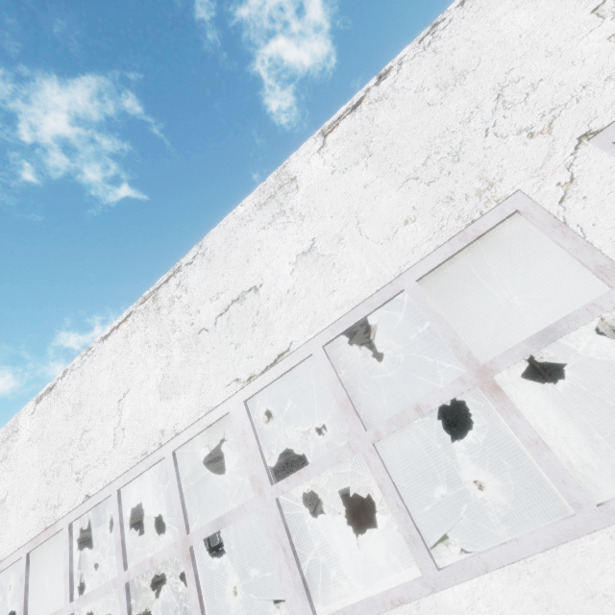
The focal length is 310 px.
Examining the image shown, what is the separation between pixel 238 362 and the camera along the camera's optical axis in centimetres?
418

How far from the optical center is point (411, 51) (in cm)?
422

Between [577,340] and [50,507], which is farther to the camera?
[577,340]

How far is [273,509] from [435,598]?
1.68 metres

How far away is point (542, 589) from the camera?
219 cm

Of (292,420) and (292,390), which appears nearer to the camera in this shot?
(292,390)

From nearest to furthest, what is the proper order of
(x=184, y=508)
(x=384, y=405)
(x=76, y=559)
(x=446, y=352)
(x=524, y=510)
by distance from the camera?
(x=184, y=508)
(x=76, y=559)
(x=524, y=510)
(x=446, y=352)
(x=384, y=405)

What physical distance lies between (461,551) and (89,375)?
9604mm

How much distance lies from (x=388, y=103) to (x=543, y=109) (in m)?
1.82

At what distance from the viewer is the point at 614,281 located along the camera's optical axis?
8.20ft

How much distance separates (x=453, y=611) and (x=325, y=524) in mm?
8051

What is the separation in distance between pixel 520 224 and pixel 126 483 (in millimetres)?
9997

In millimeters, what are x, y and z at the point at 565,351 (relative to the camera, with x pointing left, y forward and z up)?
(-14054, 16750, -2382)

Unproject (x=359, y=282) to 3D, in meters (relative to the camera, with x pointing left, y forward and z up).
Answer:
(-0.61, 3.61, 0.30)

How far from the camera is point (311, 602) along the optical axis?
2.97 metres

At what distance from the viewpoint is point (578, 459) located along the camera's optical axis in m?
7.31

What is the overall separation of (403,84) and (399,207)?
74.5 inches

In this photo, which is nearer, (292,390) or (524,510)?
(292,390)

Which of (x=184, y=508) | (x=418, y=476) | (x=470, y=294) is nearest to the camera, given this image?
(x=184, y=508)

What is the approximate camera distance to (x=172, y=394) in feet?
15.3

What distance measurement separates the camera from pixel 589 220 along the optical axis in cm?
267

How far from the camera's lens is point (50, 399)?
6.45 metres

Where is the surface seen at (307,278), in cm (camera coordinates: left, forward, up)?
(-1, 400, 38)
